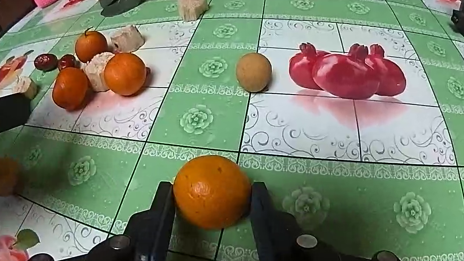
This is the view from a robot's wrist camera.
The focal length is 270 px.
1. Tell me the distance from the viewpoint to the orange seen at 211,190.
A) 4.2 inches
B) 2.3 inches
A) 4.2 inches
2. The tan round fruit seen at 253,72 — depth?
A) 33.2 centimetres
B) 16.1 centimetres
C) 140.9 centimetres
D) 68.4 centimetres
B) 16.1 centimetres
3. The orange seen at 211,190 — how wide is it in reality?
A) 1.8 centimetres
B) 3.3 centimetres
B) 3.3 centimetres
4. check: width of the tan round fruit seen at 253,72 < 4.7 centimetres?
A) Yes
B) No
A) Yes
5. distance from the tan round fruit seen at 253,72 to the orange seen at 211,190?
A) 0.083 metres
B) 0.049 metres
A) 0.083 metres
